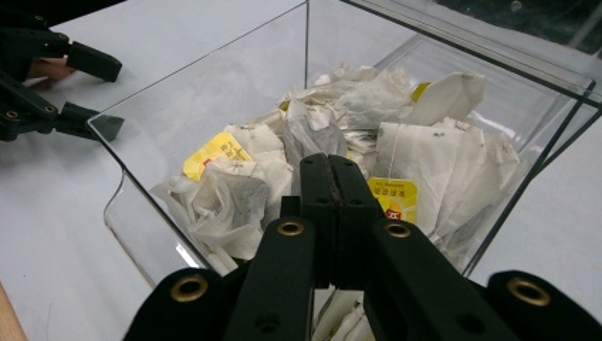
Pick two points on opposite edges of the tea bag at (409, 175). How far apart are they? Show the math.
Actual size ≈ 3.6 cm
Opposite edges: (375, 168), (447, 183)
Apparent size = √((447 − 375)² + (183 − 168)²) = 74 px
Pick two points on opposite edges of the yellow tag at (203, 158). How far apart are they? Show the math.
Actual size ≈ 3.1 cm
Opposite edges: (183, 166), (239, 145)
Apparent size = √((239 − 183)² + (166 − 145)²) = 60 px
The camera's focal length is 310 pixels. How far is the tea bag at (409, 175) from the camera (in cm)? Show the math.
Distance from the camera = focal length × actual size ÷ apparent size = 310 × 3.6 ÷ 74 = 15.1 cm
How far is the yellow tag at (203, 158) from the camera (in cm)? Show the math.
Distance from the camera = focal length × actual size ÷ apparent size = 310 × 3.1 ÷ 60 = 16.0 cm
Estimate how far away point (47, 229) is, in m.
0.202
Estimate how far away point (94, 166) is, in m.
0.232
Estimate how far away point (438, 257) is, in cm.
6.2
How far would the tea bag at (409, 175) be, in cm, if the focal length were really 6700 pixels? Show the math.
Distance from the camera = focal length × actual size ÷ apparent size = 6700 × 3.6 ÷ 74 = 325.9 cm
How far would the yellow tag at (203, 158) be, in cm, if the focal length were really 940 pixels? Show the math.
Distance from the camera = focal length × actual size ÷ apparent size = 940 × 3.1 ÷ 60 = 48.6 cm
